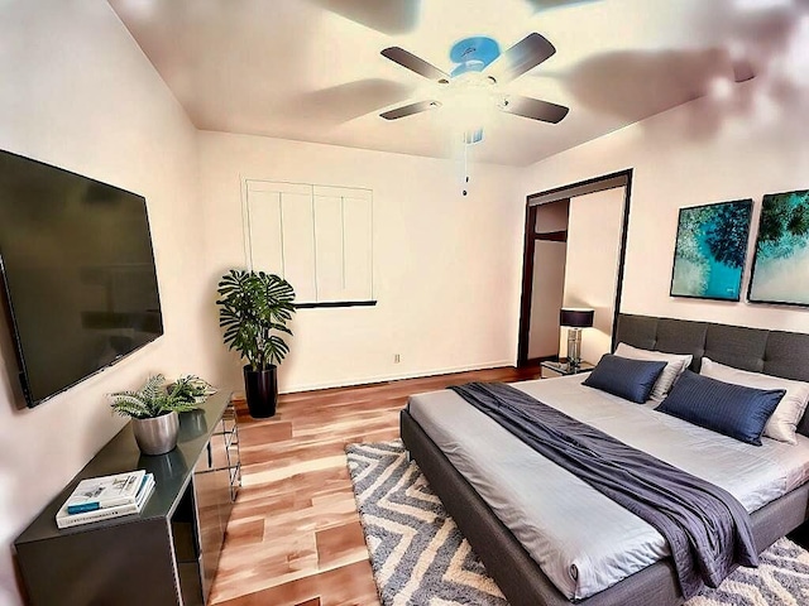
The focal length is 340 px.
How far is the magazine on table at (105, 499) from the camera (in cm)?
109.5
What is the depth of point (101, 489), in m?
1.166
